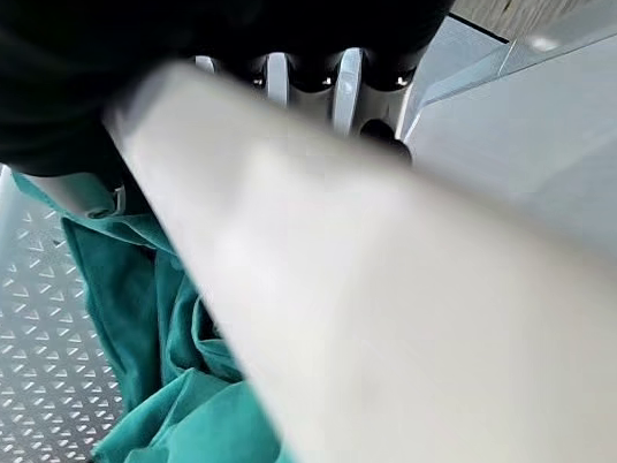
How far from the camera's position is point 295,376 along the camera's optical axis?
0.148ft

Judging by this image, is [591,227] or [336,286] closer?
[336,286]

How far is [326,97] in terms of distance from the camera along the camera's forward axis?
0.11 m

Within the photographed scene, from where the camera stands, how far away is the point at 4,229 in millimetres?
151

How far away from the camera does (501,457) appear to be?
2.00 inches

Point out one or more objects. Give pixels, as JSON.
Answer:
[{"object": "teal cloth", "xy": [183, 432]}]

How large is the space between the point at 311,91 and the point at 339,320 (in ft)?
0.22

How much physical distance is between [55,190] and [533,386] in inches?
4.26

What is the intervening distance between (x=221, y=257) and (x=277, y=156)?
0.082 ft

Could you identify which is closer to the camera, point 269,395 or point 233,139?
point 269,395

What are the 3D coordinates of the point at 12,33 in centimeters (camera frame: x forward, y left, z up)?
(4.8, 4.1, 2.7)

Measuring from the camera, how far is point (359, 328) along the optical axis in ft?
0.20

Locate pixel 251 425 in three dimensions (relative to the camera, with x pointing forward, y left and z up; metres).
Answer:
(0.096, 0.016, -0.054)

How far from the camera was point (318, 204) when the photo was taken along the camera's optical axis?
6.7cm

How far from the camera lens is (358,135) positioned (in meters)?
0.12

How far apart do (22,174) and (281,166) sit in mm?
68

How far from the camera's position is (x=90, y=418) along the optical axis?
198 mm

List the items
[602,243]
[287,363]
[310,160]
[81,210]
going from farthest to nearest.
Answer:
[602,243]
[81,210]
[310,160]
[287,363]
